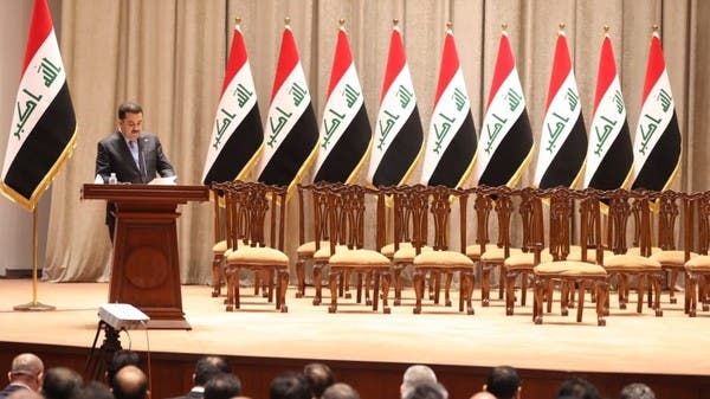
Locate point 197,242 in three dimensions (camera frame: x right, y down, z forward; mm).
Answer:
(-1540, 415, 18603)

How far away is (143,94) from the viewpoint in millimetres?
18451

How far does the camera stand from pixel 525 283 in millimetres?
14798

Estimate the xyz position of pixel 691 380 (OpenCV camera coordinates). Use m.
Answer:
(1.60, 0.86, 9.07)

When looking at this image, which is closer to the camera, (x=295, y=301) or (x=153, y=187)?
(x=153, y=187)

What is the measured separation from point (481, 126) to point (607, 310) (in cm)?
490

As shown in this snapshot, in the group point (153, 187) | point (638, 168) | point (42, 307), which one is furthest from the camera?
point (638, 168)

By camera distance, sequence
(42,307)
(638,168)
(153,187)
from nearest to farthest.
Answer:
1. (153,187)
2. (42,307)
3. (638,168)

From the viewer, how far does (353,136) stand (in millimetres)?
17409

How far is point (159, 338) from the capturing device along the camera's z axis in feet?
35.0

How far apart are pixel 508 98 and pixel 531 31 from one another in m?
1.32

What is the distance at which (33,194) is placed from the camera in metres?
14.1

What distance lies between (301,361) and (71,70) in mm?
9491

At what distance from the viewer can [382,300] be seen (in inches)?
567

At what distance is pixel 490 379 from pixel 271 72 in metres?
11.9

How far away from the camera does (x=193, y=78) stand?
60.7 ft

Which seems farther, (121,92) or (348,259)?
(121,92)

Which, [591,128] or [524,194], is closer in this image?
[524,194]

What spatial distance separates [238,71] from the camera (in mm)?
17432

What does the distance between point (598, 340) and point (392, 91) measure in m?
6.27

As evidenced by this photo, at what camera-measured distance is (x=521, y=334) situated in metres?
12.1

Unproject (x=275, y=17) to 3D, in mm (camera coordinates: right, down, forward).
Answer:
(-779, -1777, 18603)

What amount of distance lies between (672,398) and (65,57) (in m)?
10.5
